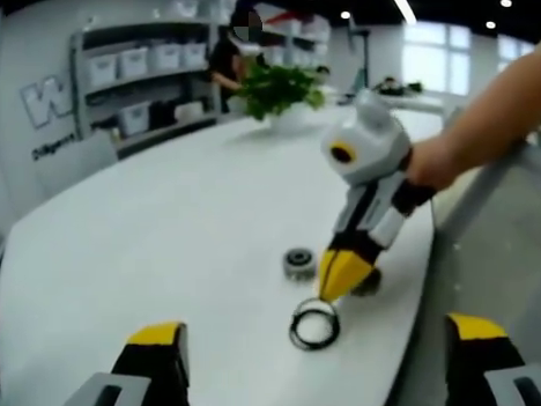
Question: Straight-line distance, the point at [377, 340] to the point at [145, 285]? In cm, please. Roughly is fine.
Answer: 29

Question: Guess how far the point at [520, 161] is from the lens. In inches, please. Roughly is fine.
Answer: 7

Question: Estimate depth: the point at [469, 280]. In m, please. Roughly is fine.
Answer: 0.21

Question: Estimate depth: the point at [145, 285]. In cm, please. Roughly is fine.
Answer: 29

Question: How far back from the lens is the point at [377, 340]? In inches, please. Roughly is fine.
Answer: 7

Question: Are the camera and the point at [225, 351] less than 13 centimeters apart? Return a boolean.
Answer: False

